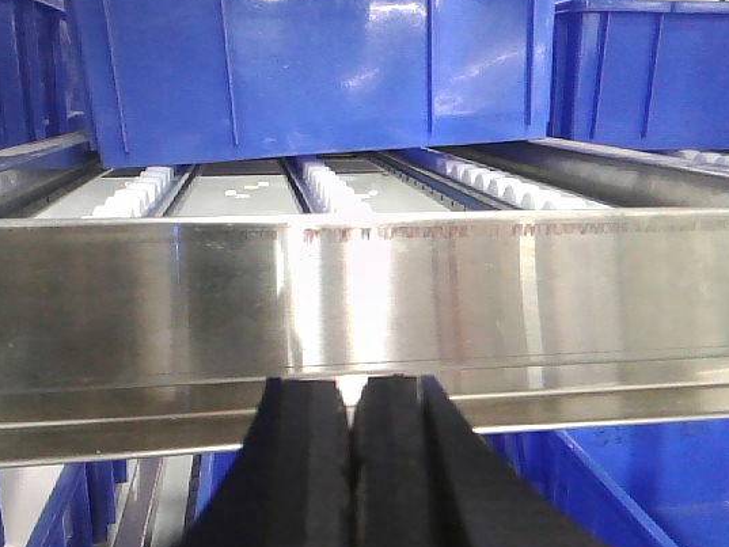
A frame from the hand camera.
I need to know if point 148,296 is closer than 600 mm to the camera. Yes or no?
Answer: Yes
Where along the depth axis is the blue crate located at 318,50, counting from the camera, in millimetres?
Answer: 605 mm
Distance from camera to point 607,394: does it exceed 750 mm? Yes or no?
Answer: No
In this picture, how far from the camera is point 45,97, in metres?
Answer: 0.783 m
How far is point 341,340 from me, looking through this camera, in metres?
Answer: 0.274 m
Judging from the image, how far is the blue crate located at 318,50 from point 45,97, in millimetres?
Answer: 382 mm
